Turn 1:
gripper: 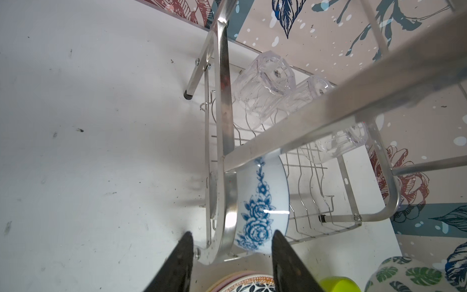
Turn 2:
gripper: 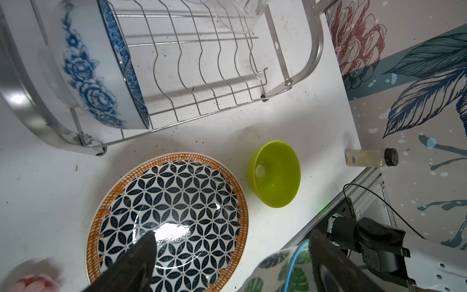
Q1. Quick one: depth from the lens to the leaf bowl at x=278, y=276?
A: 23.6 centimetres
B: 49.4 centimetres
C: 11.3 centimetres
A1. C

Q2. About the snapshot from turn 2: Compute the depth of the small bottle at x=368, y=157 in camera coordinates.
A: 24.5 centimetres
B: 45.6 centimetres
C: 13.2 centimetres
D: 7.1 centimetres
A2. B

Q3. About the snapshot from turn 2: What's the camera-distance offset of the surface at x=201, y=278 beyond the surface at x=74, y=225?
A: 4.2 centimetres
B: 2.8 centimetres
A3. A

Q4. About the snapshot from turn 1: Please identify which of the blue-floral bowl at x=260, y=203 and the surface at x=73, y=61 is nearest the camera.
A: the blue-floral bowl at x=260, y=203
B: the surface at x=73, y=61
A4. A

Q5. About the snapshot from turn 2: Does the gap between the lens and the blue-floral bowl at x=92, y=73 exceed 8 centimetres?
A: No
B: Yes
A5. B

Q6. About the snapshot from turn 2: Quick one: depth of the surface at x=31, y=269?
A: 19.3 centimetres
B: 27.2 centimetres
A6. A

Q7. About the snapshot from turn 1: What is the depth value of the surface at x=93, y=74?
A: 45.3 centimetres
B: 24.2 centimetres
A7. B

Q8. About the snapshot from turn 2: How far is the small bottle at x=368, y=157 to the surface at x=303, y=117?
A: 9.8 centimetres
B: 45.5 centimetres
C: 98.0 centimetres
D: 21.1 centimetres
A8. D

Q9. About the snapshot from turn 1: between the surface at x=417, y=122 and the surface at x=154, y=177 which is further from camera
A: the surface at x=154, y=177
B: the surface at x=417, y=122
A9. B

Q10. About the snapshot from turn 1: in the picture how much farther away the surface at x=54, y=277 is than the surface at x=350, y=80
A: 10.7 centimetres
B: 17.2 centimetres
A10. A

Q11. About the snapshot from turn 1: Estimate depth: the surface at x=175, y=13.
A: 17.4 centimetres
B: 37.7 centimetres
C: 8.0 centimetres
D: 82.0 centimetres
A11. B

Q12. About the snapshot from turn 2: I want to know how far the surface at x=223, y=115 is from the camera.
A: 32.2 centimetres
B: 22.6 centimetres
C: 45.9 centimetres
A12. A

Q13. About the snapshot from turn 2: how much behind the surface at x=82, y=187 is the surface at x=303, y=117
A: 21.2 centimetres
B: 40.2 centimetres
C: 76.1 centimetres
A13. A

